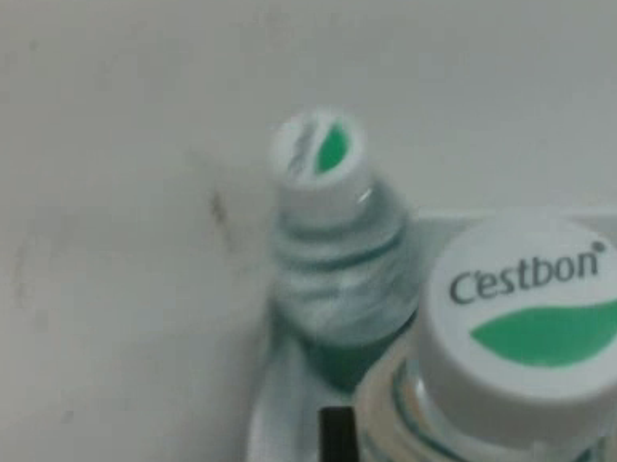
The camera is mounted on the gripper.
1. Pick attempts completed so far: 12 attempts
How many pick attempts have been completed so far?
12 attempts have been completed so far.
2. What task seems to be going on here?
Reaching for or handling bottles
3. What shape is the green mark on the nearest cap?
The green mark is shaped like a leaf.
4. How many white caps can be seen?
There are two white caps.
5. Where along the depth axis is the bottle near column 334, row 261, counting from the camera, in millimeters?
324 mm.
